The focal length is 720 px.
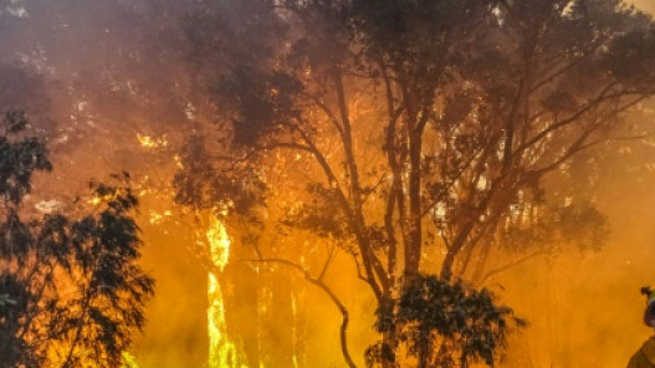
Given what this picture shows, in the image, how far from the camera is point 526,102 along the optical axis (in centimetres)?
1875

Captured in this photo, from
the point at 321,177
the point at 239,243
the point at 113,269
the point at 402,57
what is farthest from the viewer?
the point at 239,243

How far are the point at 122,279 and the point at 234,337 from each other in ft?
77.1

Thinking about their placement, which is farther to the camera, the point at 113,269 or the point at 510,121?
the point at 510,121

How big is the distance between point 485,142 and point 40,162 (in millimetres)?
11457

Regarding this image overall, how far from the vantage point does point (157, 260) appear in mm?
35543

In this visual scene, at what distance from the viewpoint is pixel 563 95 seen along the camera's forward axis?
1879 cm

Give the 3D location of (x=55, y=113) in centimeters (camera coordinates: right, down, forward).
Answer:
(-1115, -289, 2957)

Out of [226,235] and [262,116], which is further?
[226,235]

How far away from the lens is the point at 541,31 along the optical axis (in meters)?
18.1

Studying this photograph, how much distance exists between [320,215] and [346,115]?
3.19 m

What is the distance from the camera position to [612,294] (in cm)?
3101

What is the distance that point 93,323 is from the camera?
11.1 metres

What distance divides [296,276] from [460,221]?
1554 centimetres

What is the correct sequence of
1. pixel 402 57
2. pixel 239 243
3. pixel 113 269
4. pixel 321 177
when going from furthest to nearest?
pixel 239 243
pixel 321 177
pixel 402 57
pixel 113 269

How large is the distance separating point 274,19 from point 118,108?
380 inches

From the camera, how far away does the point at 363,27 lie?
1686cm

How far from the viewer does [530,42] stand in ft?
58.5

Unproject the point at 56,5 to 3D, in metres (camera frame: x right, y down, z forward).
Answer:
(-12.22, -8.06, 32.39)

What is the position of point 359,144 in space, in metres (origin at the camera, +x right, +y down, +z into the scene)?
(1.19, -1.43, 26.04)

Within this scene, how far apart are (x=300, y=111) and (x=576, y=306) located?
18051mm

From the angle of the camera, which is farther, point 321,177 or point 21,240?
point 321,177

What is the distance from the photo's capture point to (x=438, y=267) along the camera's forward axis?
26.3m
